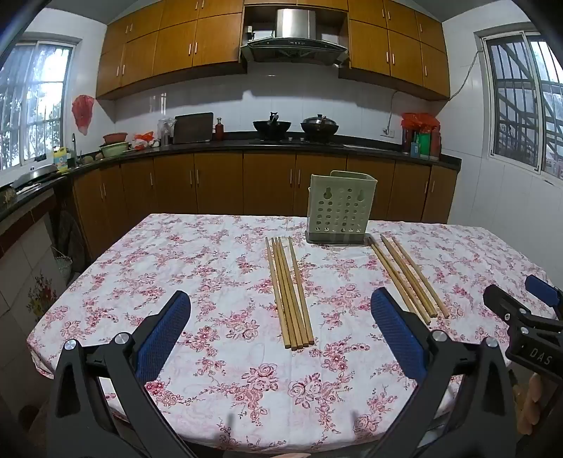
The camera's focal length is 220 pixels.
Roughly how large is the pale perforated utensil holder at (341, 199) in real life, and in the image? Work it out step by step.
Actual size ≈ 15.7 cm
Opposite edges: (338, 243), (344, 171)
Apparent size = √((344 − 338)² + (243 − 171)²) = 72 px
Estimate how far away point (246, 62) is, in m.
1.584
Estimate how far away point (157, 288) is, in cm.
29.2
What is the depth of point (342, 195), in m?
0.407
